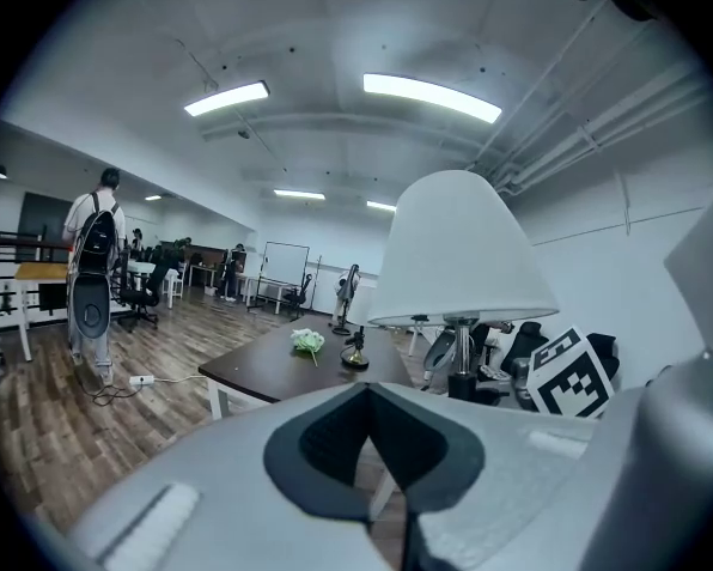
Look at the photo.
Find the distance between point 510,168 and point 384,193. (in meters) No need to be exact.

2.6 metres

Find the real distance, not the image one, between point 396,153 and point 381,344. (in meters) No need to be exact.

2.9 metres

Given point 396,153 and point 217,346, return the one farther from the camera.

point 396,153

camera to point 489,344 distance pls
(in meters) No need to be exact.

1.9 metres

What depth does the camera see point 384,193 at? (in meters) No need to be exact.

3.8 metres

